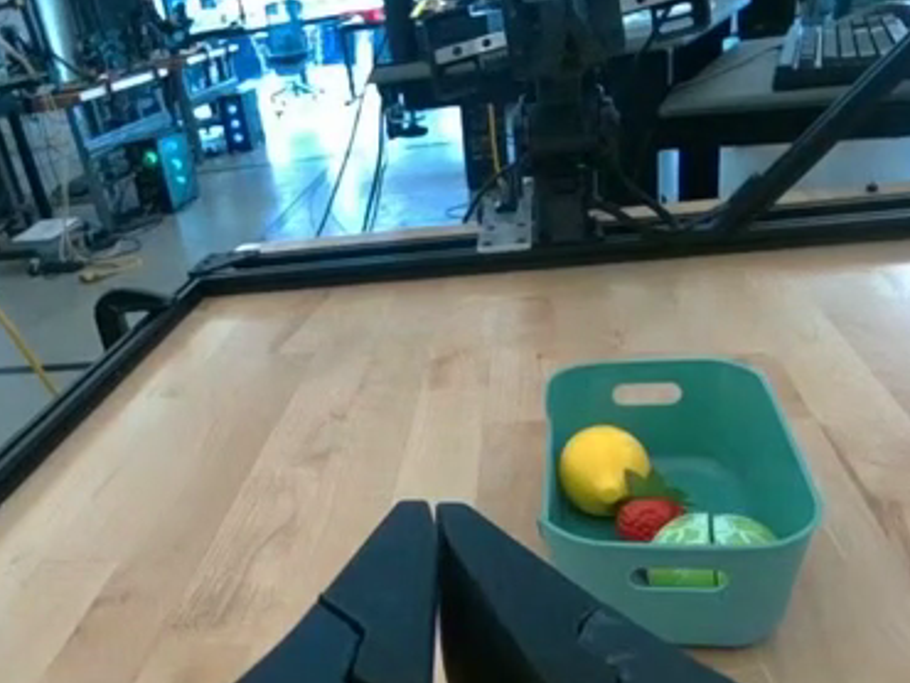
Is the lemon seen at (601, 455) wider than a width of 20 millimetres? Yes.
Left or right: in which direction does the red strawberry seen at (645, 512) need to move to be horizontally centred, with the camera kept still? Left.
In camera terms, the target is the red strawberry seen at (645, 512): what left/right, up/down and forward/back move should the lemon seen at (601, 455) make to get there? 12 millimetres right / 23 millimetres down / 26 millimetres back.
